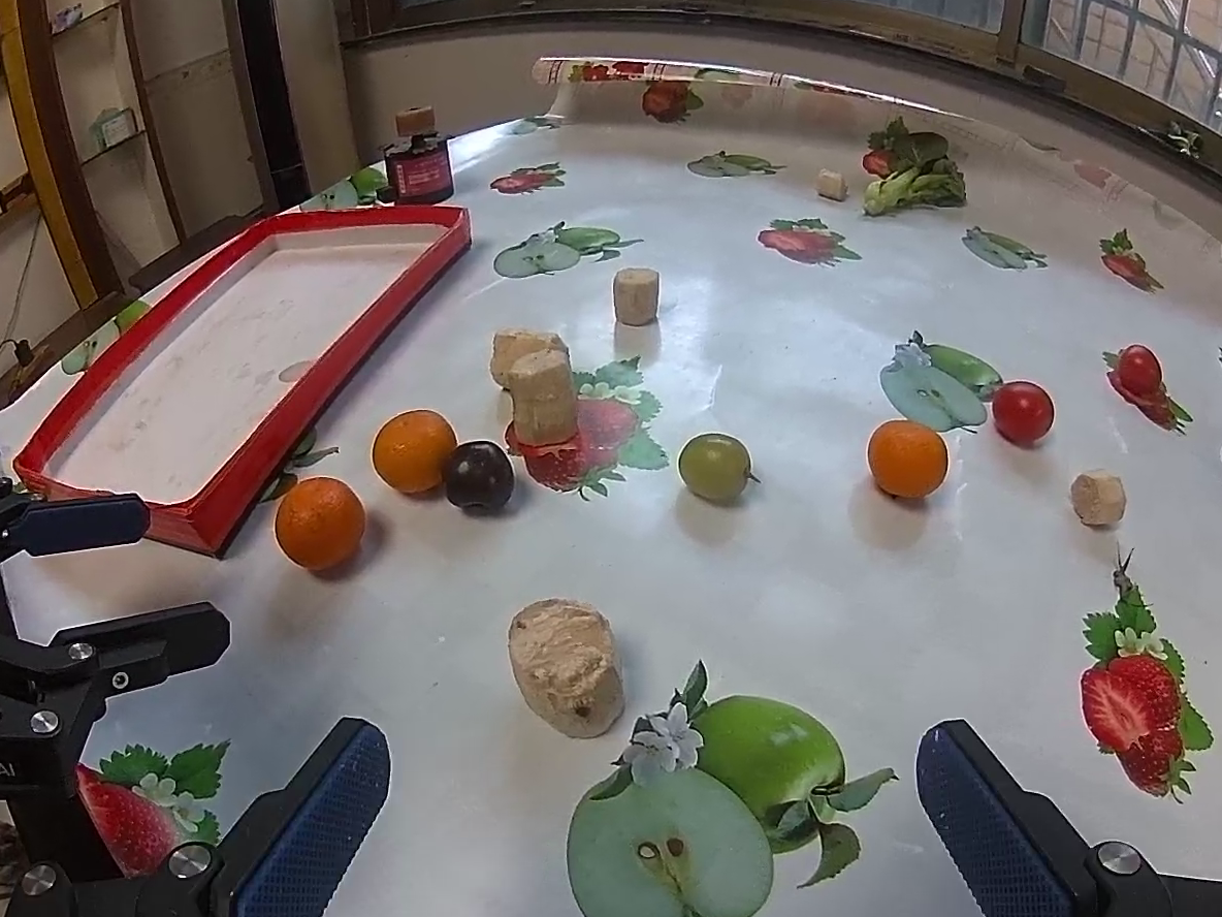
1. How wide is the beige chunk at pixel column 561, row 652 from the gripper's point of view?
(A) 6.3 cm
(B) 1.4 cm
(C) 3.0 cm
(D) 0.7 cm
C
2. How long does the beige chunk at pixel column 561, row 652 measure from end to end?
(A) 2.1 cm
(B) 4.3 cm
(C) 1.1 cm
B
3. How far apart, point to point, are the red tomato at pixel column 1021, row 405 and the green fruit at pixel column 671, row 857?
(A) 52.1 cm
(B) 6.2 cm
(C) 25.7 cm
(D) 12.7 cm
C
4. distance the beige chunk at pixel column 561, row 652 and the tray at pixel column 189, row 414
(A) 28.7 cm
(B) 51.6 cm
A
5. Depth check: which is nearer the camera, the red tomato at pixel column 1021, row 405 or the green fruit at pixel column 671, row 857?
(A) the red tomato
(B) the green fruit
B
